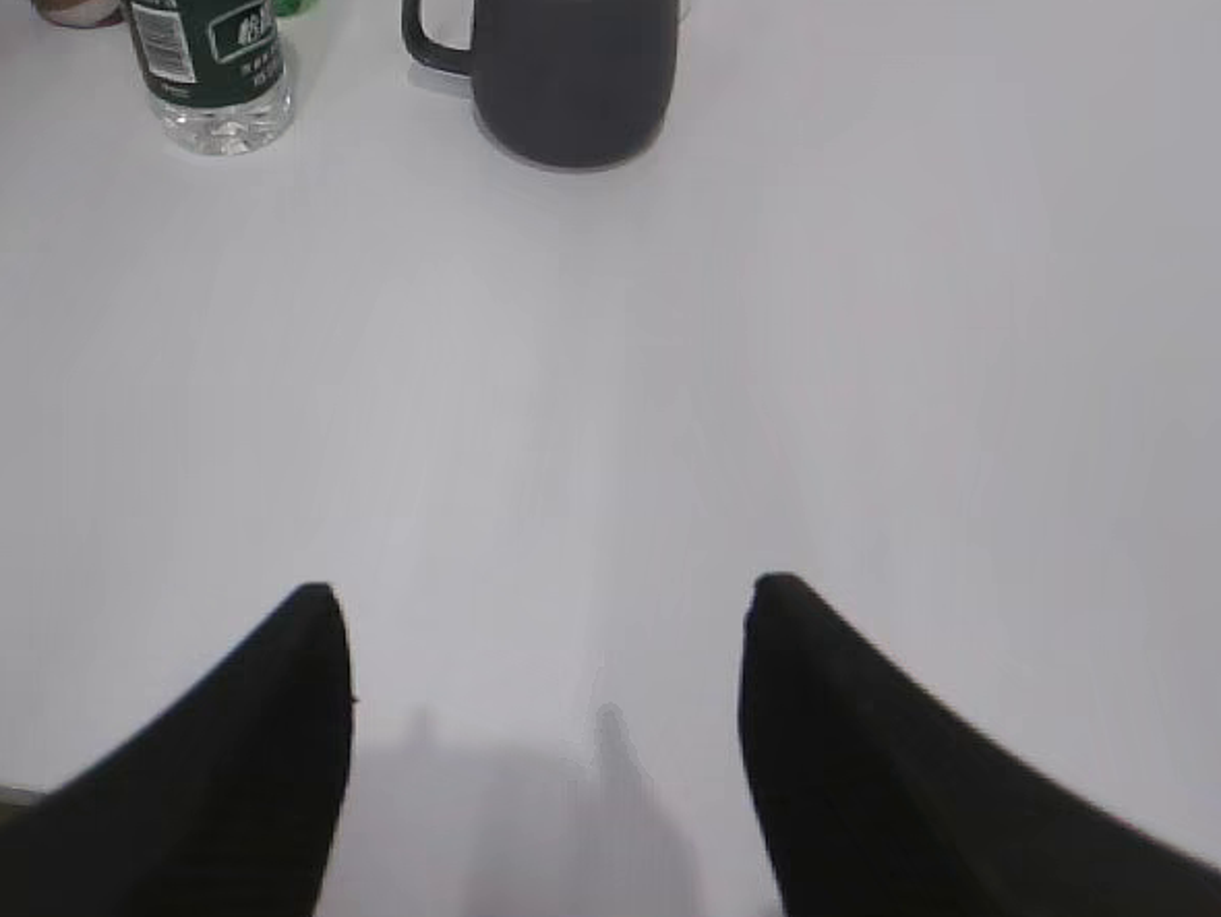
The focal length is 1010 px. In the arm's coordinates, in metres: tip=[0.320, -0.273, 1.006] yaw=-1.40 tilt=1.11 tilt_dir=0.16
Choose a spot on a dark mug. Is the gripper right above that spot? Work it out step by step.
Dark mug: pixel (570, 69)
Where the gripper would land: below the picture
Gap right in the picture ≈ 0.014 m
Gap up in the picture ≈ 0.311 m
Picture right, in the arm's axes = (cos(yaw), sin(yaw)) = (cos(-1.40), sin(-1.40)) = (0.170, -0.985)
Picture up, in the arm's axes = (-sin(yaw), cos(yaw)) = (0.985, 0.170)
Move = gap right * picture right + gap up * picture up = 0.014 * (0.170, -0.985) + 0.311 * (0.985, 0.170) = (0.309, 0.039) m
New position = tip + move = (0.320, -0.273) + (0.309, 0.039) = (0.629, -0.234) m
Length of the move = sqrt(0.309^2 + 0.039^2) = 0.311 m
Lined up (within 0.02 m)? 0.311 >= 0.02, so no
